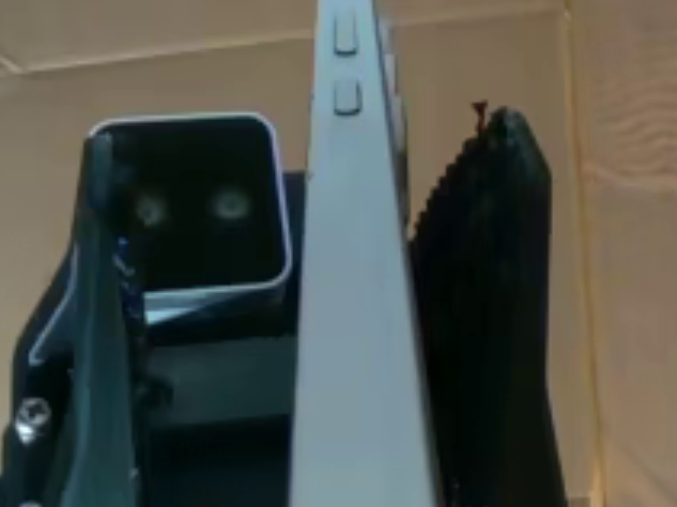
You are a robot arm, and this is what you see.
Prompt: the camera and the spot at pixel [466, 68] more than 40 centimetres apart? Answer yes or no.
Response: Yes

Prompt: Compute the depth of the spot at pixel [486, 492] in camera coordinates. Answer in cm.
Response: 14.9 centimetres

Prompt: What is the depth value of the spot at pixel [197, 27] in cm?
Response: 79.2 centimetres

Prompt: Estimate the camera's range to the spot at pixel [668, 267]. Answer in cm.
Response: 59.0 centimetres

Prompt: Can you tell if the spot at pixel [113, 62] is closer to the camera than the spot at pixel [630, 107]? Answer yes or no.
Response: No

Prompt: From the viewpoint of this shot, is the spot at pixel [187, 152] under 40 centimetres away? Answer yes or no.
Response: Yes

